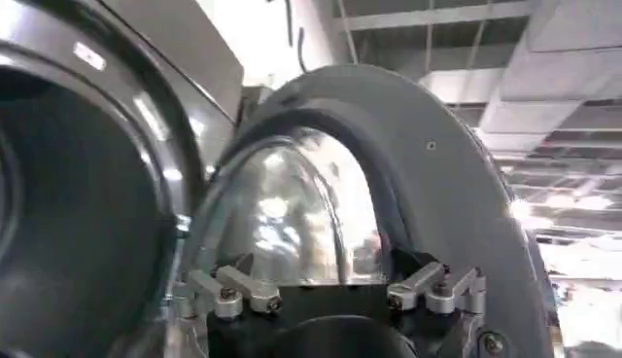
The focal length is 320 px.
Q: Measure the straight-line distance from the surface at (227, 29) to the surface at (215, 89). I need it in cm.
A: 163.3 cm
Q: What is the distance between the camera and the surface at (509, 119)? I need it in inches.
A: 200.3 in
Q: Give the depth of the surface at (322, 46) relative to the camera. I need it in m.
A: 4.120 m
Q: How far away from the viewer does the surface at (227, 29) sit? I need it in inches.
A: 79.8 in
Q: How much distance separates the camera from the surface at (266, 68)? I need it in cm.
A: 259.7 cm
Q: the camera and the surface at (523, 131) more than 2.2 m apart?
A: yes
